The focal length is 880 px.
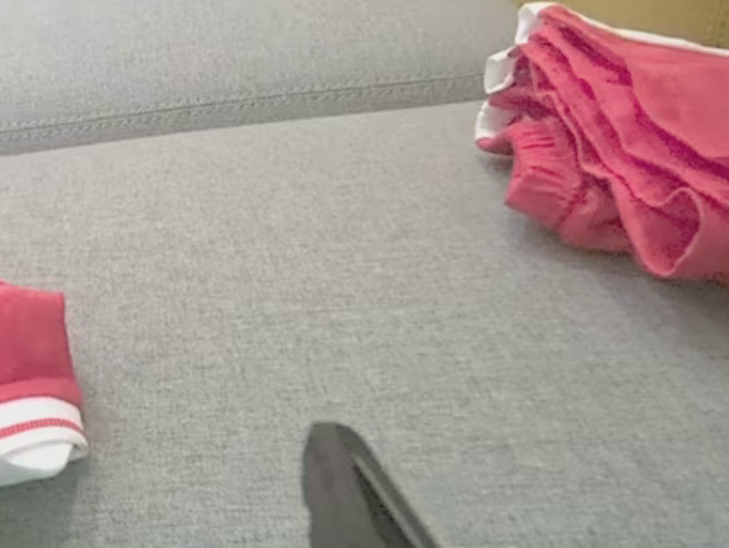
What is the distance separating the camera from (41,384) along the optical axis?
20.4 cm

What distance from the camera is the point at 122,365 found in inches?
9.28

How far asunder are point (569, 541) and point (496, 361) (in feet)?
0.20

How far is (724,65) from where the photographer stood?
0.32 m

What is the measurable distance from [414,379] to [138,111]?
384mm

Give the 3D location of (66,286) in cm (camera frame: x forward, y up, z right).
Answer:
(27.0, -0.3, -9.3)

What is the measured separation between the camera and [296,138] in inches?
15.94

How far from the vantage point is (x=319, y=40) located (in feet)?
2.01

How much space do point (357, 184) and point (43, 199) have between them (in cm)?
12.1

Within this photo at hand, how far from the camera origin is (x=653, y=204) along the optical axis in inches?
10.09

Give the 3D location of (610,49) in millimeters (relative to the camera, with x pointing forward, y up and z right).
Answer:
(303, 66, 70)

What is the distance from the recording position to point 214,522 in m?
0.19

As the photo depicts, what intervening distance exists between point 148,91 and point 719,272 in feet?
1.33

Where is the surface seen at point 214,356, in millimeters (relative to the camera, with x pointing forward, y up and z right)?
(241, -22, -40)

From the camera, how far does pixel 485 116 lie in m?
0.37

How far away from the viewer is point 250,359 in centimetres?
24.1
